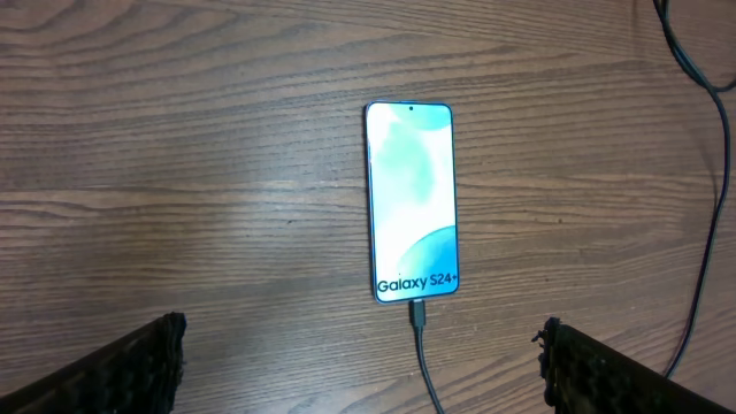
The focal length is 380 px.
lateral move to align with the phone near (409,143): Right: 3.3 centimetres.
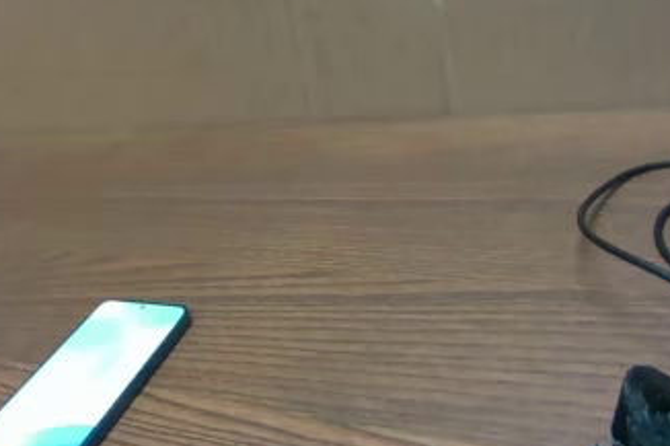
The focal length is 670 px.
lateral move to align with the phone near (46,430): Left: 13.6 centimetres.
